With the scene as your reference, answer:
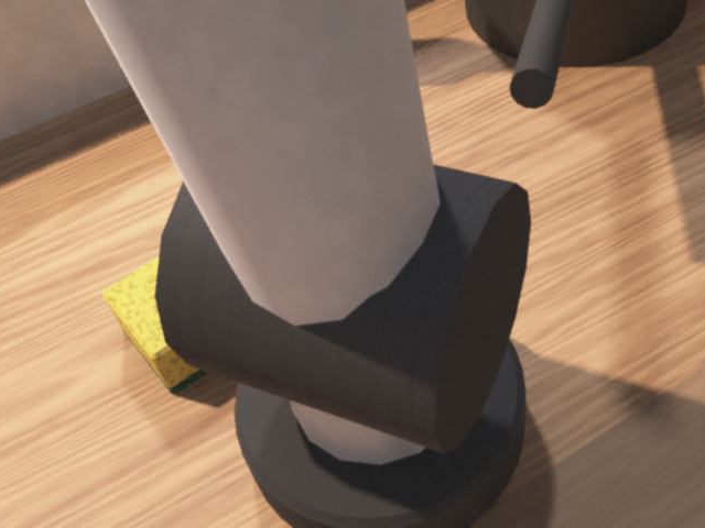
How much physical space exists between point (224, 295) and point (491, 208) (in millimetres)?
103

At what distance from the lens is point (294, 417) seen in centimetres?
41.8

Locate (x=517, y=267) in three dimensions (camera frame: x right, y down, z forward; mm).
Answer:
(69, 2, 366)

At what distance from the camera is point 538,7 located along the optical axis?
1.574ft

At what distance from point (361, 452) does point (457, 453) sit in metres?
0.04

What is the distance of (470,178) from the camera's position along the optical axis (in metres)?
0.33

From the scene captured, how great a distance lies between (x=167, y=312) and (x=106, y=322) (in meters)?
0.19

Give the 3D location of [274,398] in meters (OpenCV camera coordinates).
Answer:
(-0.037, 0.065, 0.426)

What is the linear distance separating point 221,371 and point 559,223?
249 mm

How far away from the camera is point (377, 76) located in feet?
0.77

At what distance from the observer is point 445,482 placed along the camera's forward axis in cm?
38.5

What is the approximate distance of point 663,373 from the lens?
17.51 inches

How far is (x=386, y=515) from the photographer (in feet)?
1.24

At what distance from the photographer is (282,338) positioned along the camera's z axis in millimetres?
318

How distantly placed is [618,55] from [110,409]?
407 millimetres

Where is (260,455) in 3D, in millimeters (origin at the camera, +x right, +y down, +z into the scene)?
(-42, 89, 407)

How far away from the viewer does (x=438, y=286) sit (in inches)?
11.56
